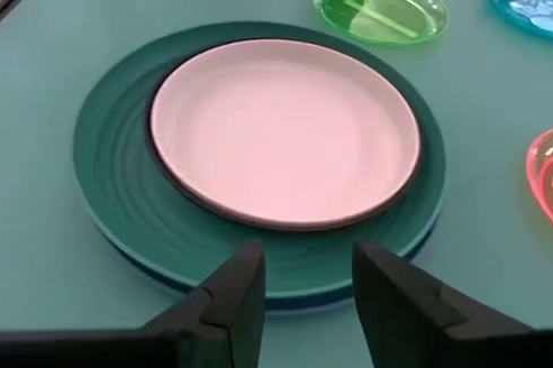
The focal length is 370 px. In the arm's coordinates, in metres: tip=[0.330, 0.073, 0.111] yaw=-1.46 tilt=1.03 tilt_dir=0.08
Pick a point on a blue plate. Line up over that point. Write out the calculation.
Blue plate: at (282, 302)
Spot straight below the gripper: (277, 362)
Gap right in the picture ≈ 0.000 m
Gap up in the picture ≈ 0.020 m
Picture right, in the arm's axes = (cos(yaw), sin(yaw)) = (cos(-1.46), sin(-1.46)) = (0.111, -0.994)
Picture up, in the arm's axes = (-sin(yaw), cos(yaw)) = (0.994, 0.111)
Move = gap right × picture right + gap up × picture up = 0.000 × (0.111, -0.994) + 0.020 × (0.994, 0.111) = (0.020, 0.002) m
Target = tip + move = (0.330, 0.073) + (0.020, 0.002) = (0.350, 0.075) m
Length of the move = √(0.020² + 0.002²) = 0.02010 m
Already lined up (within 0.02 m)? 0.02010 ≥ 0.02, so no
